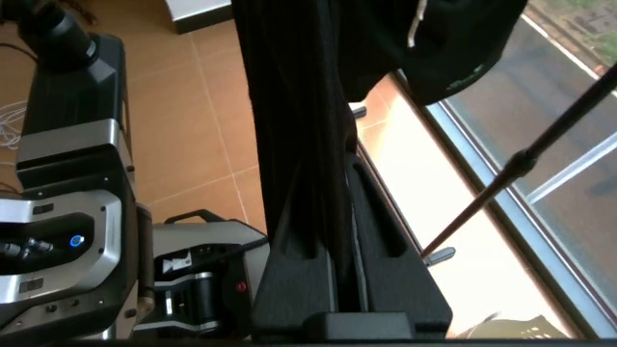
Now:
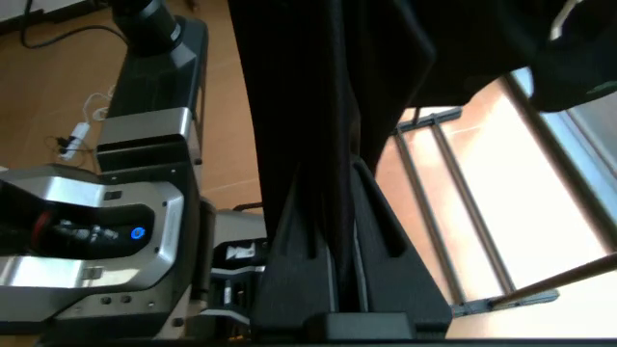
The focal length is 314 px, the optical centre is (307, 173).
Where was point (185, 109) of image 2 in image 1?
[112, 120]
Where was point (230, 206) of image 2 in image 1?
[161, 220]
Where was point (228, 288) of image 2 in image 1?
[168, 299]
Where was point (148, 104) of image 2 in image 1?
[71, 119]
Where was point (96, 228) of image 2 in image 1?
[31, 241]
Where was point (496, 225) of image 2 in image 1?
[404, 202]
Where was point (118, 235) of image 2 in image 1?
[53, 246]
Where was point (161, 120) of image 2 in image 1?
[87, 132]
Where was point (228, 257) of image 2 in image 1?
[164, 270]
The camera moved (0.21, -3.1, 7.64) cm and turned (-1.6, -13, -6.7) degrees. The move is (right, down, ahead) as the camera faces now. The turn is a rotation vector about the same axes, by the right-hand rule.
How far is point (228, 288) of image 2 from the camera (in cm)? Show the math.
In image 1: (168, 299)
Lens distortion: small
Without the rotation = (168, 299) rotated by (1.6, 13, 6.7) degrees = (236, 269)
Shift in y = 269 - 288 = -19 px
Pixels from centre = 269 - 173 = 96 px
Depth = (focal length * move down - pixels from centre * move ahead) / shift = (314 * (-3.1) - 96 * 7.64) / (-19) = (-973.4 - 733.44) / (-19) = -1706.84 / (-19) = 89.8 cm
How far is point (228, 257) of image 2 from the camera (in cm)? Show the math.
In image 1: (164, 270)
Lens distortion: small
Without the rotation = (164, 270) rotated by (1.6, 13, 6.7) degrees = (235, 242)
Shift in y = 242 - 257 = -15 px
Pixels from centre = 242 - 173 = 69 px
Depth = (focal length * move down - pixels from centre * move ahead) / shift = (314 * (-3.1) - 69 * 7.64) / (-15) = (-973.4 - 527.16) / (-15) = -1500.56 / (-15) = 100.0 cm
